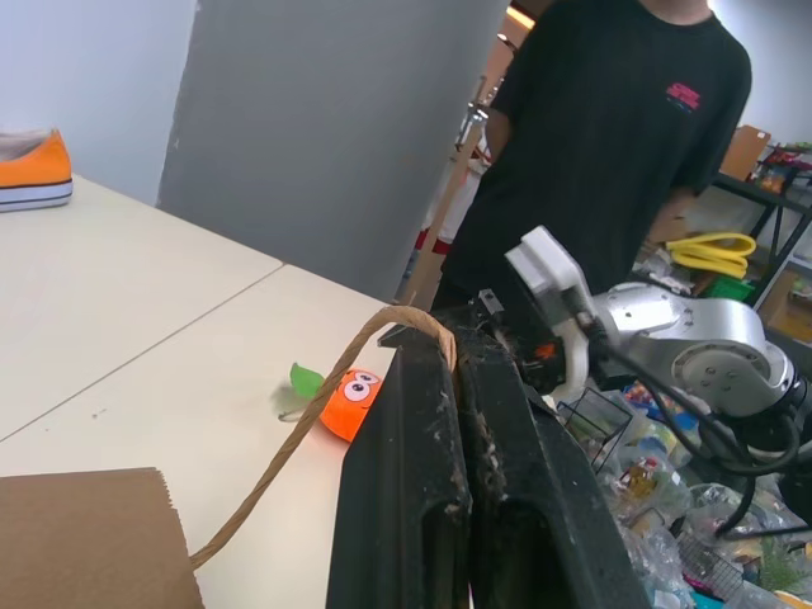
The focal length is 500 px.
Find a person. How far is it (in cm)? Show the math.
Location: (608, 141)
Edge pixels: (488, 130), (700, 193)
Size in pixels = √((700 - 488)² + (193 - 130)²) = 221 px
True size ≈ 41.4 cm
Distance = focal length × true size / size in pixels = 500 × 41.4 / 221 = 93.7 cm
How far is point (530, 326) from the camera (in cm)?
31.0
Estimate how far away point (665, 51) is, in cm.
86.0
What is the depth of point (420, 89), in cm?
94.3
